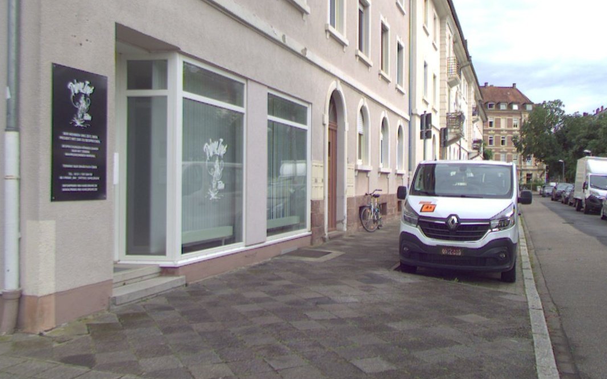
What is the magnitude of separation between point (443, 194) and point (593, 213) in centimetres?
2127

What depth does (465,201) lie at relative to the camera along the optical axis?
8.81 meters

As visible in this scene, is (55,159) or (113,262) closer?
(55,159)

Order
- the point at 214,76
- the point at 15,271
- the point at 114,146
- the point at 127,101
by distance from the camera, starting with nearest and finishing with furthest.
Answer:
the point at 15,271 < the point at 114,146 < the point at 127,101 < the point at 214,76

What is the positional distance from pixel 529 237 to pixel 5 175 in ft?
48.3

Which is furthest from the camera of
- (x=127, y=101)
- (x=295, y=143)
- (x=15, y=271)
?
(x=295, y=143)

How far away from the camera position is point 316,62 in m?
12.0

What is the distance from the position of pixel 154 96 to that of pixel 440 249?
467 centimetres

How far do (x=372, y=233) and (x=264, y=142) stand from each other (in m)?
5.87

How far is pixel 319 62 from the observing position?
12192 millimetres

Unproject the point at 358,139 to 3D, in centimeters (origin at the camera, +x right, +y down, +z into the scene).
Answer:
(150, -131, 1539)

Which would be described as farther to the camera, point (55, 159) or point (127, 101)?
point (127, 101)

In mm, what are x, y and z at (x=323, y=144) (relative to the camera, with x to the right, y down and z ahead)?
(463, -985, 12733)

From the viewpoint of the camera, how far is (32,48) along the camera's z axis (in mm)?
5182

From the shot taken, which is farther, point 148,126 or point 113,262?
point 148,126

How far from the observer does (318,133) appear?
12379mm

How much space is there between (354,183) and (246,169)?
6525 mm

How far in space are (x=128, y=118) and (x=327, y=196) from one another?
5.50 m

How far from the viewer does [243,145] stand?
30.0 ft

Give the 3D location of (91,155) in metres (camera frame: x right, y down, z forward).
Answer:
(-2.14, -0.33, 5.72)

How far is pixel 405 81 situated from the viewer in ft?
72.7

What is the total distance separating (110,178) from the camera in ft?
23.9

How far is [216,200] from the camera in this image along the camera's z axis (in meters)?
9.00
